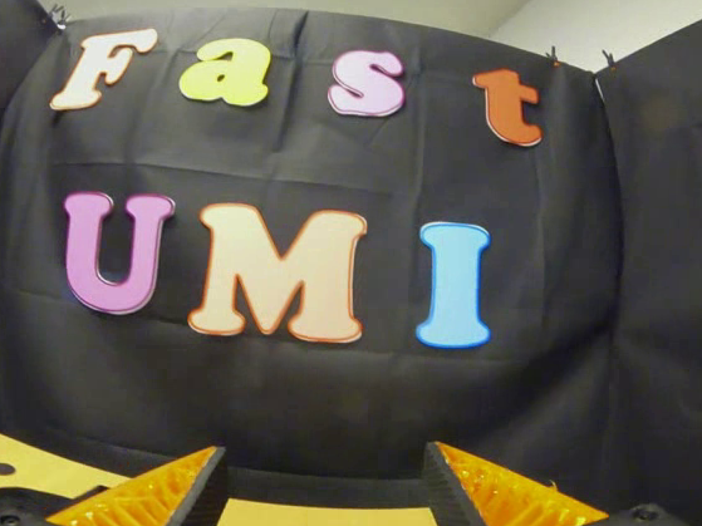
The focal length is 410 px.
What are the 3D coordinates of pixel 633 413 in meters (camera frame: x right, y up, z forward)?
(0.690, -0.384, 0.760)

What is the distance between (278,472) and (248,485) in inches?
2.91

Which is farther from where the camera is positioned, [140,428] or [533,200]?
[533,200]

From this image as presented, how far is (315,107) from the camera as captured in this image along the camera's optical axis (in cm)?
93.7

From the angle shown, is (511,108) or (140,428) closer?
(140,428)

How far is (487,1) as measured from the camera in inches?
68.79

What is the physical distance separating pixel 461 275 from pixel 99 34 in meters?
1.265

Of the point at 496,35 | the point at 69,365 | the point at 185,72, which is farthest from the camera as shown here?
the point at 496,35

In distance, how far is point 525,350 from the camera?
0.845 m

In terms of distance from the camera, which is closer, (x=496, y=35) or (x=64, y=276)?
(x=64, y=276)

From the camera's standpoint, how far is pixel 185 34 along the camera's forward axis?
940mm

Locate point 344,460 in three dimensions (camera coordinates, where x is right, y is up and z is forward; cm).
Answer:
(-0.7, -46.9, 78.3)

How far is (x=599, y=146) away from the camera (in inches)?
38.38

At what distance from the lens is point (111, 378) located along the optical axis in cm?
75.2

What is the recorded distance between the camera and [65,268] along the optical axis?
76.6 centimetres

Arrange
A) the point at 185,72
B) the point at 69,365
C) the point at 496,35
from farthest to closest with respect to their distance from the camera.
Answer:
the point at 496,35, the point at 185,72, the point at 69,365

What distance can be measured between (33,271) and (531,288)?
1135 millimetres

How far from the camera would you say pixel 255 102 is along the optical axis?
3.037 feet

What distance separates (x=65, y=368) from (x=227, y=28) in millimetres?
1087

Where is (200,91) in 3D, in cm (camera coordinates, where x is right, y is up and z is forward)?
(-36.6, 50.2, 91.5)

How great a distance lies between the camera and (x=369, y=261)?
863mm

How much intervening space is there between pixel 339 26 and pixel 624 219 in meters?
0.972

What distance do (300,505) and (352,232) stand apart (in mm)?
681
